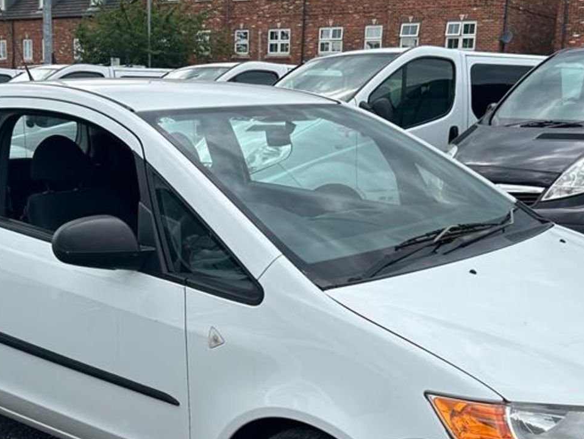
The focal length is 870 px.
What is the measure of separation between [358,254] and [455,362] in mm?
610

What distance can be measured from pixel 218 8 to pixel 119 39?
1107cm

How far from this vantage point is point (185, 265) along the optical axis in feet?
9.42

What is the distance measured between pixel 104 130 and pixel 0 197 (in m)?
0.63

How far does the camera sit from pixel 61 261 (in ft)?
9.55

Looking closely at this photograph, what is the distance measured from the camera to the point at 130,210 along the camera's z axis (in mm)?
3621

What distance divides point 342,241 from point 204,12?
37.3m

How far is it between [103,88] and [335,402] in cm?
175

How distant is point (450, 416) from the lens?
2.27 m

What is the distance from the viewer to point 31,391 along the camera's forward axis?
3.39 metres

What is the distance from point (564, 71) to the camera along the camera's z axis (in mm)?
6894

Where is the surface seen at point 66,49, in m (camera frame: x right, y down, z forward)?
(-13.18, -9.84, 51.82)

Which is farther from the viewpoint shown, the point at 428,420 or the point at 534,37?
the point at 534,37

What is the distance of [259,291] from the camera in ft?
8.71

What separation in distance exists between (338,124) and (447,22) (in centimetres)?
3436

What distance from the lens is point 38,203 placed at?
3.56 meters

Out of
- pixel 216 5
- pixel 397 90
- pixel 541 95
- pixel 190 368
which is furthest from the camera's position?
pixel 216 5

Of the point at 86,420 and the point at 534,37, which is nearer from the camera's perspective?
the point at 86,420

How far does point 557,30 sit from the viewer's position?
3312 centimetres

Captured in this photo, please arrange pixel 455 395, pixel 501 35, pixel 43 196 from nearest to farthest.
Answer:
1. pixel 455 395
2. pixel 43 196
3. pixel 501 35

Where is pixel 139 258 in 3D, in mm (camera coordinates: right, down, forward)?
(-510, 132, 2921)

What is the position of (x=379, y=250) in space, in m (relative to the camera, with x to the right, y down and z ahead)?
(0.29, 0.10, 2.89)

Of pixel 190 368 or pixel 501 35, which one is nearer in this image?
pixel 190 368
